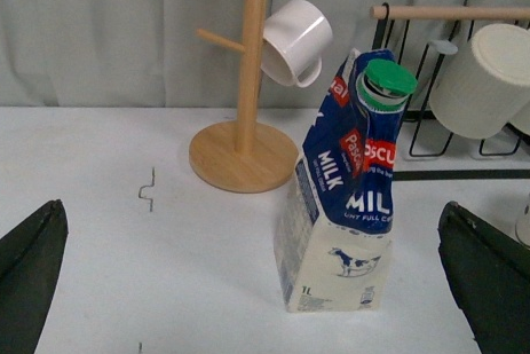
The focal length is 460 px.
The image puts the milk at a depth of 30 cm.
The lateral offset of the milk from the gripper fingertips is 9 cm to the right.
